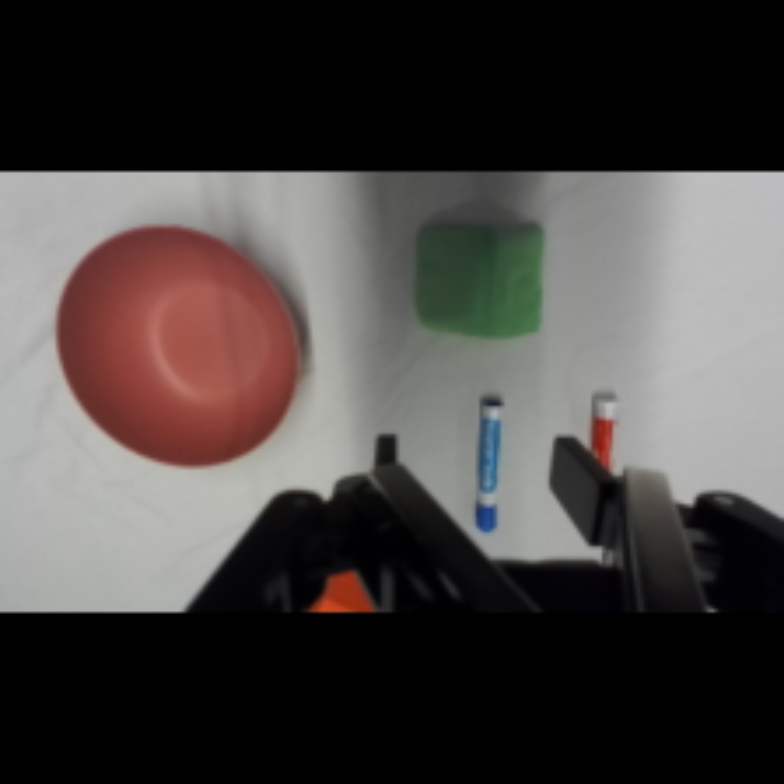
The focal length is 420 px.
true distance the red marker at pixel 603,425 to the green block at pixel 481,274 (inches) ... 6.5
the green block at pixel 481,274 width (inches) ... 3.8
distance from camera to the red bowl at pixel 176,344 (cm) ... 35.3
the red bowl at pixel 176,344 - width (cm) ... 18.0
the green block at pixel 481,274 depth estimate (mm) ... 322
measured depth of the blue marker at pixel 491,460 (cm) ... 36.7
